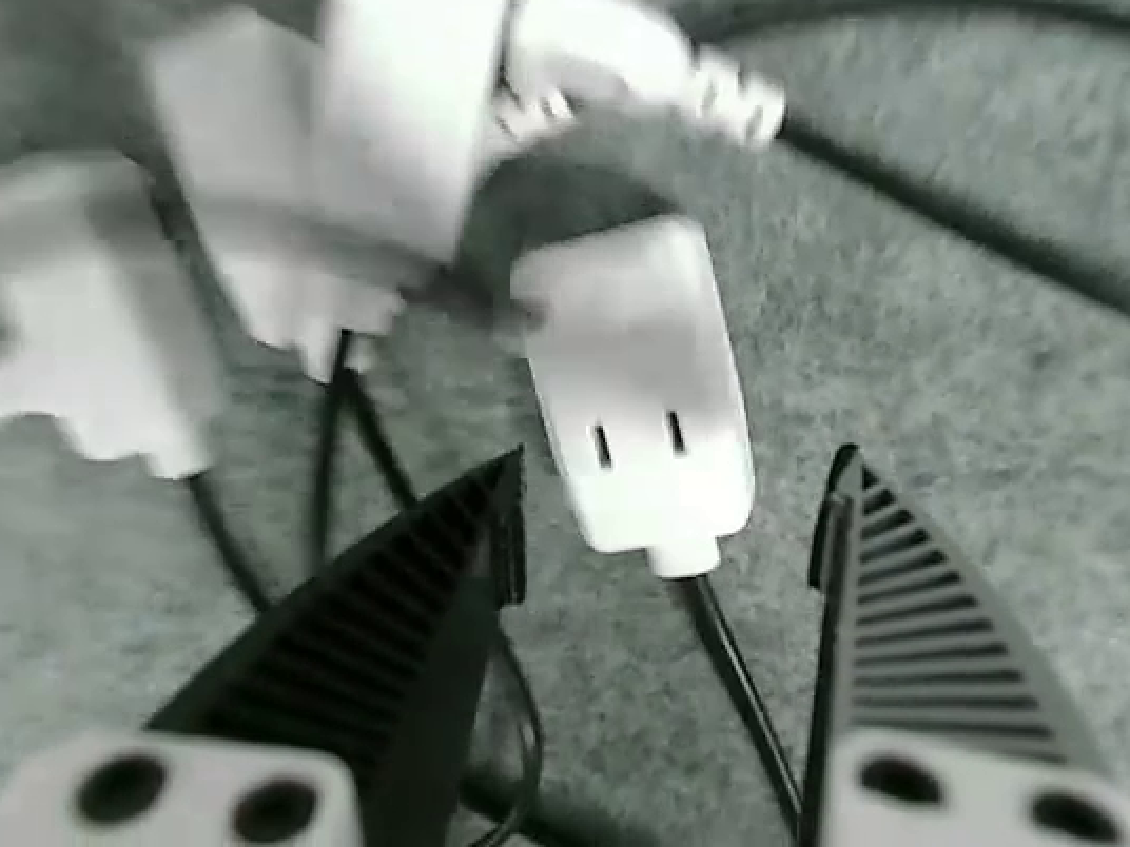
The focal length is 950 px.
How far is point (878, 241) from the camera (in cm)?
14.9
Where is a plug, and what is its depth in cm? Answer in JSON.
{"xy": [629, 352], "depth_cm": 13.9}
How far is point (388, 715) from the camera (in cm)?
8.8
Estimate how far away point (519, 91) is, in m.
0.14
